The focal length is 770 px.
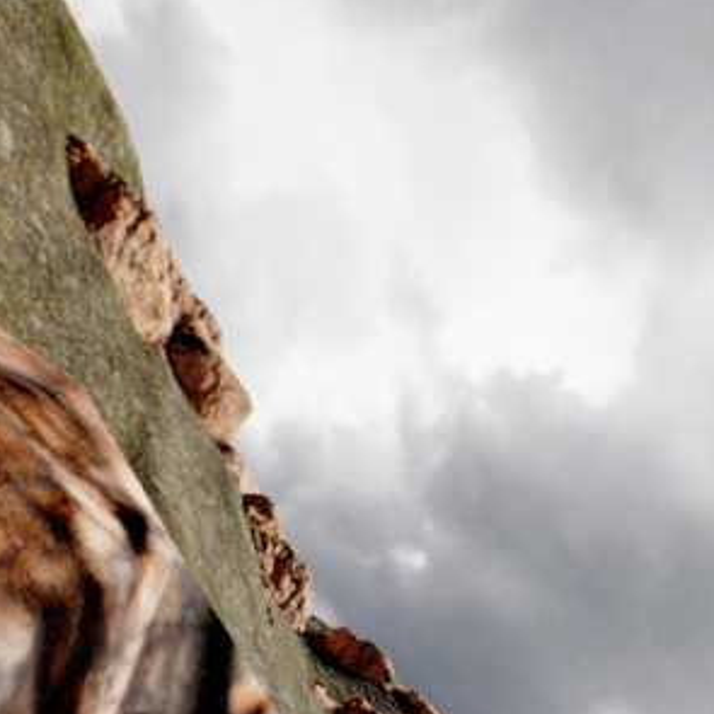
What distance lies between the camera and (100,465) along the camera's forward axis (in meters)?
4.57

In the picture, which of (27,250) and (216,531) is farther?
(216,531)

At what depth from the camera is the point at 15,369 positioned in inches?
190

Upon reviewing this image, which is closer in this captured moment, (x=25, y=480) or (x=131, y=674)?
(x=25, y=480)

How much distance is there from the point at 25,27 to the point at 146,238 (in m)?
17.7

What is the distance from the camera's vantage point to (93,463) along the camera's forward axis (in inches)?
177

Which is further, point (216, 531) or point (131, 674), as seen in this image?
point (216, 531)

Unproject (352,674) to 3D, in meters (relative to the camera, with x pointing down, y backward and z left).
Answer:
(28.46, -65.23, 0.48)

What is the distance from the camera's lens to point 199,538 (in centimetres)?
3947

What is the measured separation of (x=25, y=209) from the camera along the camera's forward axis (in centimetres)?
4571

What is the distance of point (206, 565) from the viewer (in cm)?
3799

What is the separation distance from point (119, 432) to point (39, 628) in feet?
116

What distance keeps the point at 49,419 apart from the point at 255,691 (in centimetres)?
209

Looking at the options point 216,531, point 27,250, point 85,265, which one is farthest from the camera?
point 85,265

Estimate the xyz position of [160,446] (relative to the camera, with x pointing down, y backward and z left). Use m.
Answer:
(5.20, -42.34, 10.47)

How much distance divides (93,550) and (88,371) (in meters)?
37.2

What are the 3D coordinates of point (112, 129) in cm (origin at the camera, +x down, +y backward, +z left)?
(-2047, -8065, 2292)

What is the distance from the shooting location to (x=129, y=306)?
5958cm

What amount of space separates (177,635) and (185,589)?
27 centimetres

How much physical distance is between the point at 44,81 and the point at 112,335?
92.3ft

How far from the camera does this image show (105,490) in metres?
4.30

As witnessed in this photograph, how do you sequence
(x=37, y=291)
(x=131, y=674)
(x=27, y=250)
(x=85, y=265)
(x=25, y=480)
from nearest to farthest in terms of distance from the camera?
1. (x=25, y=480)
2. (x=131, y=674)
3. (x=37, y=291)
4. (x=27, y=250)
5. (x=85, y=265)

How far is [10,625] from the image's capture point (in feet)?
9.47
